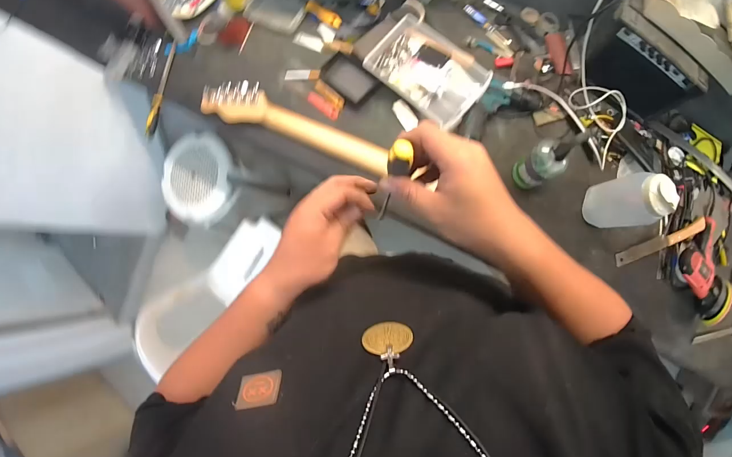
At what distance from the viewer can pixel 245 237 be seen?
1138 millimetres

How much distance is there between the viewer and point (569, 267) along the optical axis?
31.7cm

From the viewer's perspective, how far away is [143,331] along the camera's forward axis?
809mm

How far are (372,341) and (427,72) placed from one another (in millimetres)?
554

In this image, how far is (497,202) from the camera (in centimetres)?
31.0

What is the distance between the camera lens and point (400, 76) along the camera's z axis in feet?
2.161

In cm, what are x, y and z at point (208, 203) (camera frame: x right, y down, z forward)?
(-53.1, -7.7, 110.1)

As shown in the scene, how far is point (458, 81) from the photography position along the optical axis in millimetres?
648

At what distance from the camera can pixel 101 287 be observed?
1477 mm

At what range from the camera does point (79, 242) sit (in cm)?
154.3

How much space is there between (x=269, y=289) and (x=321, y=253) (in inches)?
2.74

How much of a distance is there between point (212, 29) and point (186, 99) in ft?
1.448

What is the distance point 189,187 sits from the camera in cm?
110.4

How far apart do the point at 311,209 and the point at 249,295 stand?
119mm

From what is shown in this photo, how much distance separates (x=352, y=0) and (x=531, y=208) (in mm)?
616

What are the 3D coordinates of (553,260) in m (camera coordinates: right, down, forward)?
(0.189, 0.036, 0.315)

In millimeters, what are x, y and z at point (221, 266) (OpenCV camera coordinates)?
(-484, 138, 1113)

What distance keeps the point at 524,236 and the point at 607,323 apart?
0.521ft
